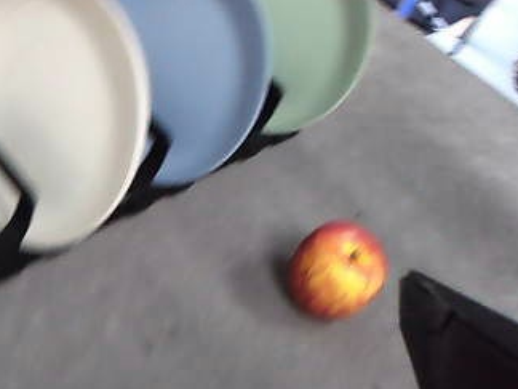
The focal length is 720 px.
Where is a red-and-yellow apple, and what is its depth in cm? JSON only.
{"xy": [336, 269], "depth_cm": 57.0}
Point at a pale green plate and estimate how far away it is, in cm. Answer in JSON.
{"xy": [306, 23], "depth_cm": 71.2}
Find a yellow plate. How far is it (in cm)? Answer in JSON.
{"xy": [47, 103], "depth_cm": 57.1}
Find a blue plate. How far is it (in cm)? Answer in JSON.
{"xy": [192, 60], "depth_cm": 63.3}
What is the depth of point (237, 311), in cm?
59.0
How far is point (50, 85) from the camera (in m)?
0.569
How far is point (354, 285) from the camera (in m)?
0.568
